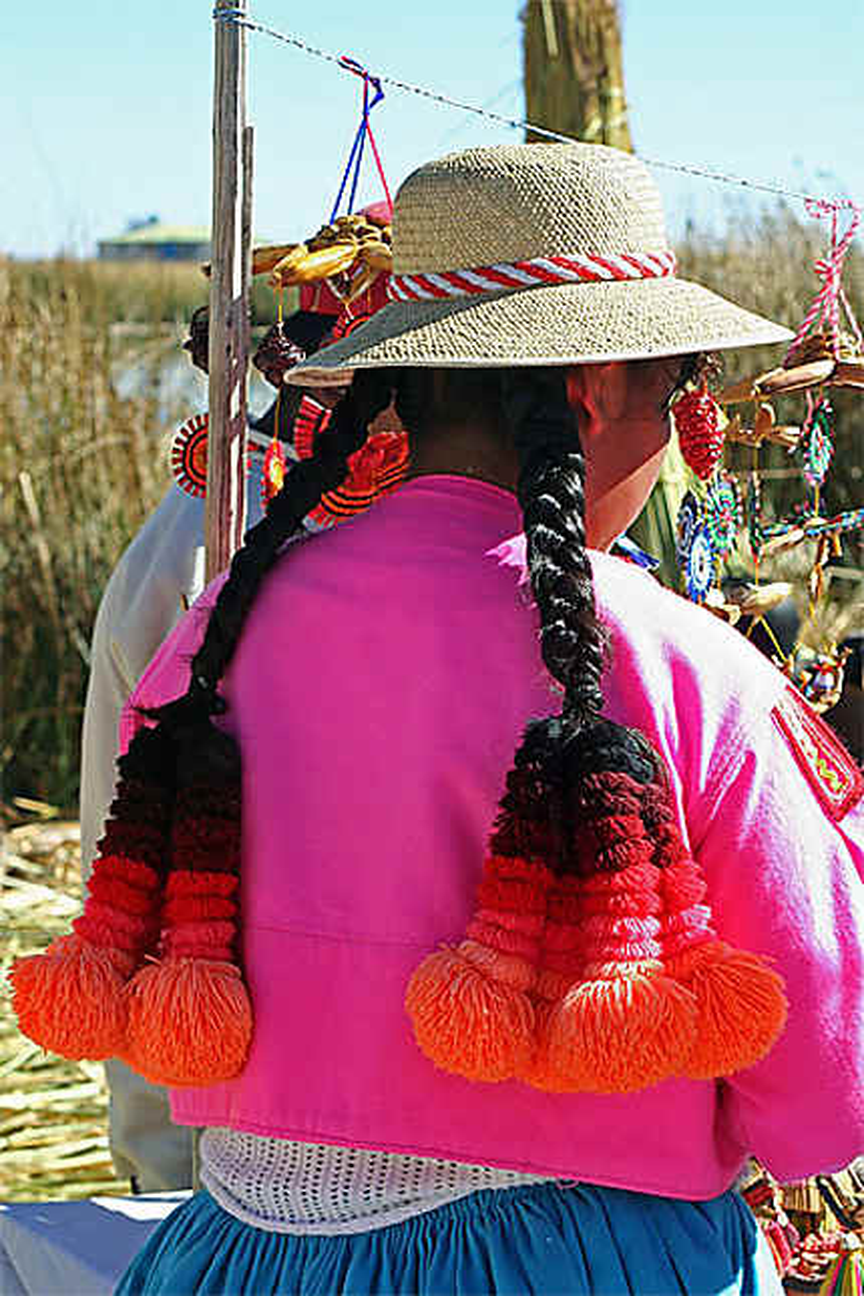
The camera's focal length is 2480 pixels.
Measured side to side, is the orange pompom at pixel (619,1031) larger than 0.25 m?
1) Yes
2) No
2)
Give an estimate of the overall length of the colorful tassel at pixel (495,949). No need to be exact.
0.2 m.
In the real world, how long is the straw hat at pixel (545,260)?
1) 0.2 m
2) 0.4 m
2)
